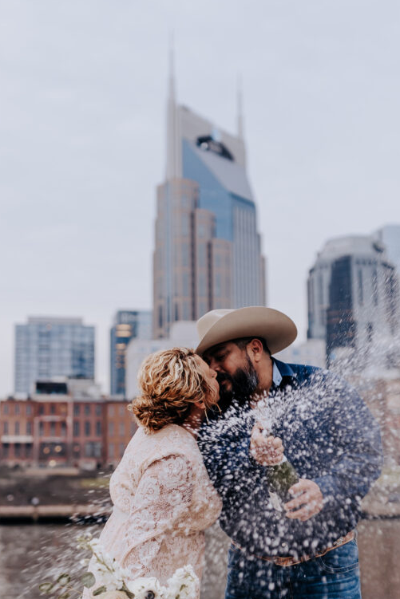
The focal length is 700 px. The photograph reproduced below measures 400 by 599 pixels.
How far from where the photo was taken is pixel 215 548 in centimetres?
1238

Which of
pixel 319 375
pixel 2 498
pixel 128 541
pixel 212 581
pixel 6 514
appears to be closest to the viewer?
pixel 128 541

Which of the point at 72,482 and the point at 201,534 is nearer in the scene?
the point at 201,534

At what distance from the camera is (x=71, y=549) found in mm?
2866

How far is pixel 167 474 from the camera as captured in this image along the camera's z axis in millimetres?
2209

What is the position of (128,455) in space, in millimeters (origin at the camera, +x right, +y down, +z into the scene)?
(-243, 528, 2360)

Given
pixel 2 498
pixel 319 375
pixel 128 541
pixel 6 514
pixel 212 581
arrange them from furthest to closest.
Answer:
pixel 2 498 → pixel 6 514 → pixel 212 581 → pixel 319 375 → pixel 128 541

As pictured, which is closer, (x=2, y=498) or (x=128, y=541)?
(x=128, y=541)

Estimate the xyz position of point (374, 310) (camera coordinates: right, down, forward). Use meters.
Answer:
(1.00, 0.07, 4.01)

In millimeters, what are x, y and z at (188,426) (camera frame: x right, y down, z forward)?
(-40, 430, 2361)

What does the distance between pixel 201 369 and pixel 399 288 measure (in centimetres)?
366

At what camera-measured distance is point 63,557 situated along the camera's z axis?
303 centimetres

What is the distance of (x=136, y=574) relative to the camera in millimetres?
2173

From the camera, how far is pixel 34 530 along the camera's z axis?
138 feet

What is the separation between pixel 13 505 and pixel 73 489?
9118mm

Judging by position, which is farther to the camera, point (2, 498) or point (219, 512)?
point (2, 498)

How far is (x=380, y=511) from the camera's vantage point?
29536 millimetres

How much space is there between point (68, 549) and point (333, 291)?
2706mm

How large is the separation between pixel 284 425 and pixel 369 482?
348 mm

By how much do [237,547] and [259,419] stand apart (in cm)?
48

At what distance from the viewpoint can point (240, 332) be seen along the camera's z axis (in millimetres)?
2554

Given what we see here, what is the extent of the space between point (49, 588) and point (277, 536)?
30.6 inches

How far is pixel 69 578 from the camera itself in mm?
2277
